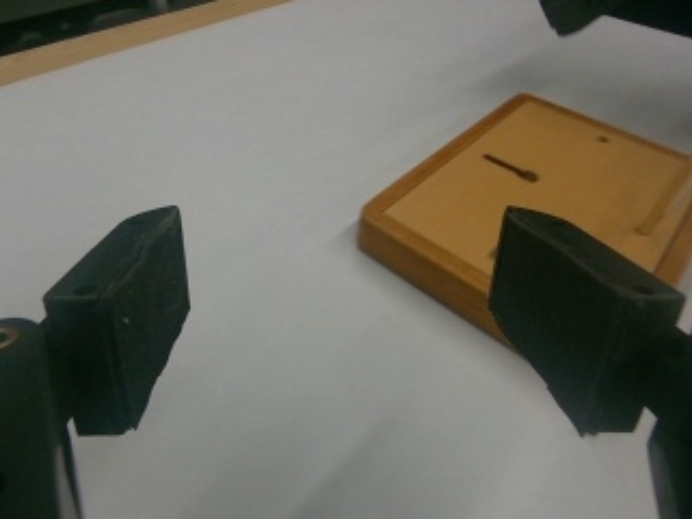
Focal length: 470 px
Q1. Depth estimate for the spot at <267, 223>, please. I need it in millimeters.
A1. about 231 millimeters

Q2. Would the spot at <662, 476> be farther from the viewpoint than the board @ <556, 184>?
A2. no

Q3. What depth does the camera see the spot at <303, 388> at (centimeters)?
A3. about 17 centimeters

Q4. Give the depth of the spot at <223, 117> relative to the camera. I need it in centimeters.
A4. about 29 centimeters

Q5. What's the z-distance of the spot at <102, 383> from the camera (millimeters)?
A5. about 73 millimeters

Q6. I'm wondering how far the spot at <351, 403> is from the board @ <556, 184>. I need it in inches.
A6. about 6 inches

